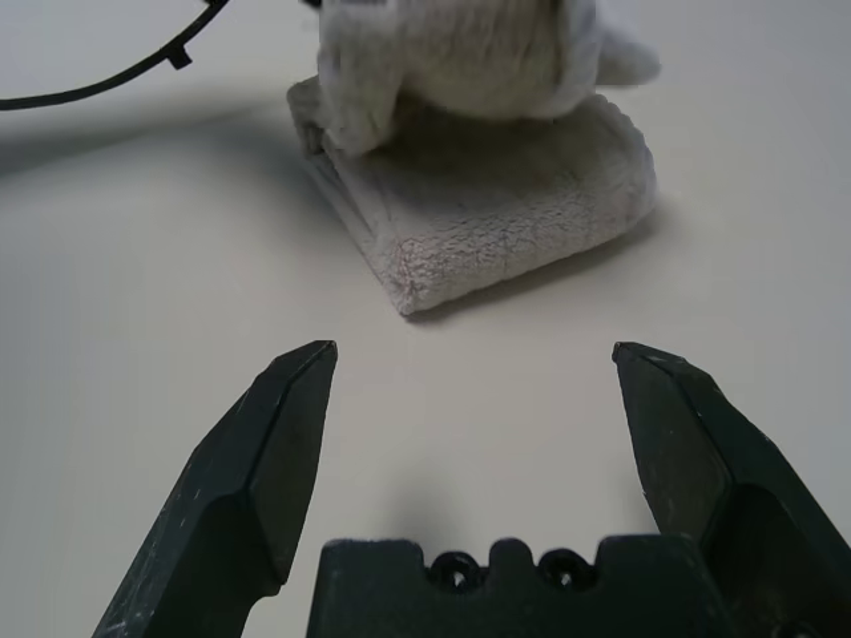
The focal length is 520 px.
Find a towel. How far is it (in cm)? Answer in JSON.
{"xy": [468, 205], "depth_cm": 21.9}
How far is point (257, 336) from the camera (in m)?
0.20
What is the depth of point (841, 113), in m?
0.33
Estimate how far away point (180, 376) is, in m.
0.19
